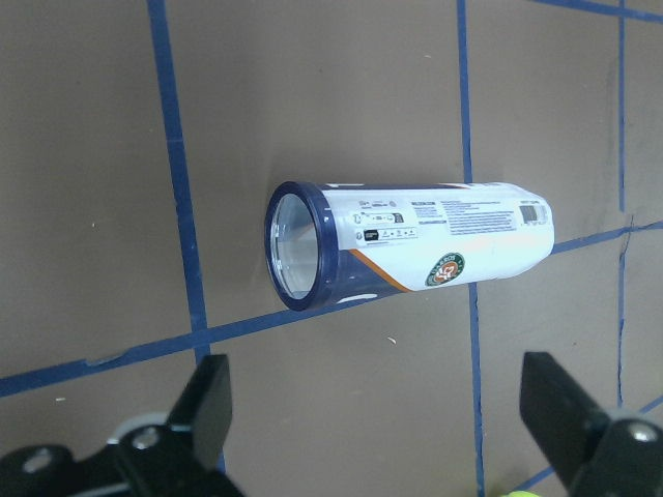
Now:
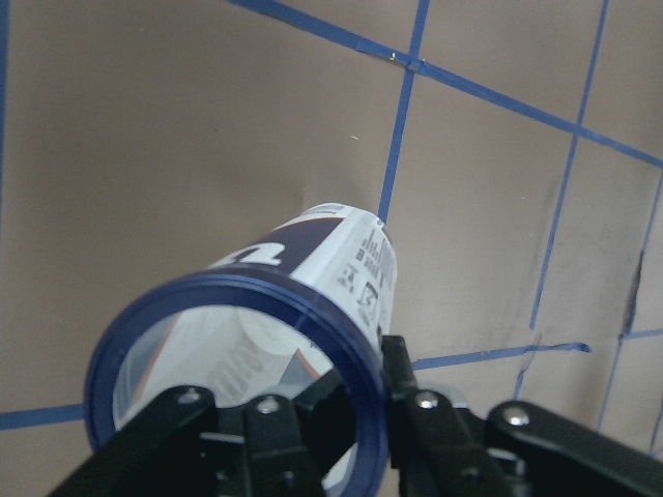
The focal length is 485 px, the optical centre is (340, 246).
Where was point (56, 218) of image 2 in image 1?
[226, 165]
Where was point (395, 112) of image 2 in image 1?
[456, 29]
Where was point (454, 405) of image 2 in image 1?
on the gripper
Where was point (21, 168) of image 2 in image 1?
[195, 128]
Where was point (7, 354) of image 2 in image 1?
[214, 278]
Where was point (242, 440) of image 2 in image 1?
on the gripper
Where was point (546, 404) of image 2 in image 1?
[653, 284]
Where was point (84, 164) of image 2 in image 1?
[236, 118]
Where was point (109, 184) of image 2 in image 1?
[255, 131]
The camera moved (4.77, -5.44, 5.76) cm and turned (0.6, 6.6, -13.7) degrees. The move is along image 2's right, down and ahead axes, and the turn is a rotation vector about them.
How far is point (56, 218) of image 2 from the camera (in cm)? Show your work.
Match in image 1: (226, 165)
Lens distortion: small
With the camera's turn undone = (226, 165) rotated by (-0.6, -6.6, 13.7) degrees = (189, 135)
Parallax in x = 189 − 56 = 133 px
Pixels from centre = 189 − 340 = -151 px
Depth = (focal length × move right − pixels from centre × move ahead) / parallax = (485 × 4.77 − (-151) × 5.76) / 133 = (2313.45 − (-869.76)) / 133 = 3183.21 / 133 = 23.9 cm
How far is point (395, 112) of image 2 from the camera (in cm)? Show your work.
Match in image 1: (456, 29)
Lens distortion: small
With the camera's turn undone = (456, 29) rotated by (-0.6, -6.6, 13.7) degrees = (444, 67)
Parallax in x = 444 − 395 = 49 px
Pixels from centre = 444 − 340 = 104 px
Depth = (focal length × move right − pixels from centre × move ahead) / parallax = (485 × 4.77 − 104 × 5.76) / 49 = (2313.45 − 599.04) / 49 = 1714.41 / 49 = 35.0 cm
